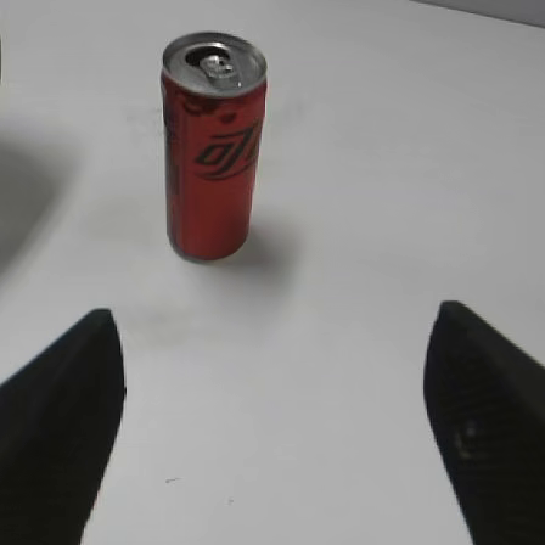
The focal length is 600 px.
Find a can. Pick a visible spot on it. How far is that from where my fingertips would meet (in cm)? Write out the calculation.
Where the fingertips would meet: at (279, 356), depth ≈ 12.1 cm
Can: at (213, 76), depth ≈ 29.2 cm
Ahead = object depth - fingertip depth = 29.2 - 12.1 = 17.1 cm
Right of the fingertips ≈ -3.4 cm
Down from the fingertips ≈ -10.1 cm
Total distance = √(ahead² + right² + down²) = √(17.1² + (-3.4)² + (-10.1)²) = 20.1 cm
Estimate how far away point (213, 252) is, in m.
0.382
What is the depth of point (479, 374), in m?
0.097
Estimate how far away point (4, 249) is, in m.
0.381
